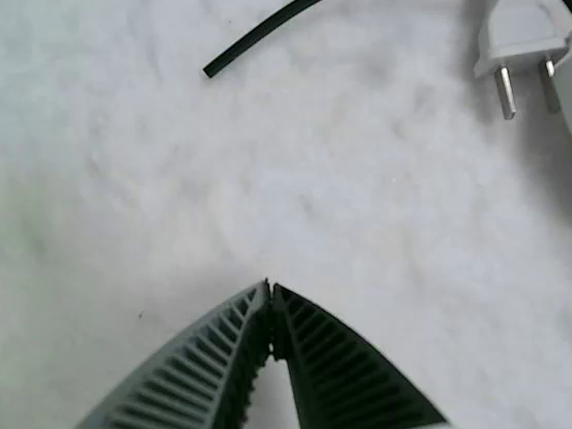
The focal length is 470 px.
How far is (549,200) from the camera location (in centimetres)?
12.8

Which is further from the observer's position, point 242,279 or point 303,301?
point 242,279

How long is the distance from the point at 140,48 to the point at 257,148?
55 millimetres

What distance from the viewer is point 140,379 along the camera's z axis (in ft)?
0.30

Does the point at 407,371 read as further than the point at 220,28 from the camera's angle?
No

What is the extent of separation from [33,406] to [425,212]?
13.3cm

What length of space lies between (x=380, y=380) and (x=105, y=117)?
0.12 metres

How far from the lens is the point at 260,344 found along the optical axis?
0.11 metres

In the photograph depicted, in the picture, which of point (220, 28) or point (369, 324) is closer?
point (369, 324)

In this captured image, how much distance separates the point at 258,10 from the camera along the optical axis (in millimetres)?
152

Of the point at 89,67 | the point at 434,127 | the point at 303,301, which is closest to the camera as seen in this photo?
the point at 303,301

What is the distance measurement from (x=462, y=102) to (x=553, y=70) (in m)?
0.03

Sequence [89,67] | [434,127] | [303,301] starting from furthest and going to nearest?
[89,67] > [434,127] > [303,301]

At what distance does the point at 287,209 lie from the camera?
0.14 metres

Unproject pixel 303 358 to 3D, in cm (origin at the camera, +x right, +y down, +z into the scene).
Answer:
(0.4, 3.0, 9.9)

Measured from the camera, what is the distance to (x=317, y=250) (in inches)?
5.43

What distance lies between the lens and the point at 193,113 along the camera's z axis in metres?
0.15

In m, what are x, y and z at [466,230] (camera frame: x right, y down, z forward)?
(0.051, 0.005, 0.131)

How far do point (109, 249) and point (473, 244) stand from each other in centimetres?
11.0

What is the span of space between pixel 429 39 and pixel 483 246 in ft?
0.21

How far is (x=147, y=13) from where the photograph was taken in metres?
0.16

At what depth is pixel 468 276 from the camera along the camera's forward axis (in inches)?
5.10

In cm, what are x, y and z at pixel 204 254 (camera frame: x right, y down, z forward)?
(-2.5, 1.2, 14.4)
